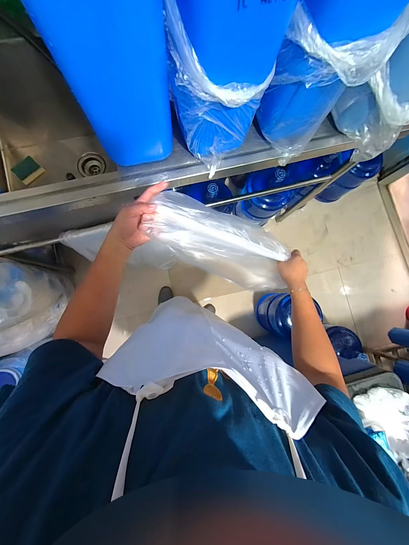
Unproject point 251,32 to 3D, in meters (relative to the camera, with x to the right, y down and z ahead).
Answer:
(0.068, -0.347, 0.299)

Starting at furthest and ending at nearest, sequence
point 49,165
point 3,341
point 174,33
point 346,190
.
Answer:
point 346,190 > point 49,165 > point 3,341 > point 174,33

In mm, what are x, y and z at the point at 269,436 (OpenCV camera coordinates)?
(62, 156, 198)

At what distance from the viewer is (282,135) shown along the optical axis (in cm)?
54.1

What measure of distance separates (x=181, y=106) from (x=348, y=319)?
5.322ft

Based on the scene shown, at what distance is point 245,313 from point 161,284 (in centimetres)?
59.1

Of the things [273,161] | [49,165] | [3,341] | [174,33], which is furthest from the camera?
[49,165]

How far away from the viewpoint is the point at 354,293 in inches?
57.82

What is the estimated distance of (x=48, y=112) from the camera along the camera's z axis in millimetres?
892

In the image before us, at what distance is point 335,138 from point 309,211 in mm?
875

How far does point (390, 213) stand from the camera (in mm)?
1519

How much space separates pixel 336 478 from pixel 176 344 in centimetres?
19.5

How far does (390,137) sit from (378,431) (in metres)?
0.778

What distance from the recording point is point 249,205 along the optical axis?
1207 millimetres

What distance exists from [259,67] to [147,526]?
0.569m

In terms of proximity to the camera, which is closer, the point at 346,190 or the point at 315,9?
the point at 315,9

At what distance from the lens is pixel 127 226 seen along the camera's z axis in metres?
0.383

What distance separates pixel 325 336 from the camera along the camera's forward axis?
1.427 feet

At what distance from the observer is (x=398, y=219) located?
4.928ft

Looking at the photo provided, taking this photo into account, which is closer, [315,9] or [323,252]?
[315,9]

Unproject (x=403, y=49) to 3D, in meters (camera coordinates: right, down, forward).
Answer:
(0.393, -0.442, 0.410)

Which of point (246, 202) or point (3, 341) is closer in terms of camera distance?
point (3, 341)

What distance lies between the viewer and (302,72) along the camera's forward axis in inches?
15.32
